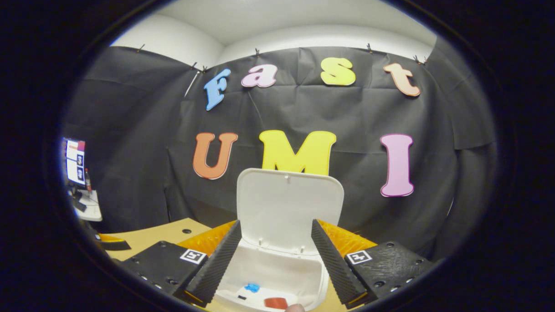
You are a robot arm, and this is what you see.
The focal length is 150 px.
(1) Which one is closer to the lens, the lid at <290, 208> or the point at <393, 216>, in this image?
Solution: The lid at <290, 208>
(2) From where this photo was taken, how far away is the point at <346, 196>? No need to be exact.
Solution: Approx. 53 cm
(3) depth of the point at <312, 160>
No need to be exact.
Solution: Approx. 61 cm
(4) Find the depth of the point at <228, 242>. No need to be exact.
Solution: Approx. 10 cm
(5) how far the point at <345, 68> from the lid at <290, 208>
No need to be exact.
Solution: Approx. 86 cm
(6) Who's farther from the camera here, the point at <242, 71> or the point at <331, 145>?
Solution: The point at <242, 71>
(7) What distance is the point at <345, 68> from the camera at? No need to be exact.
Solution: Approx. 62 cm
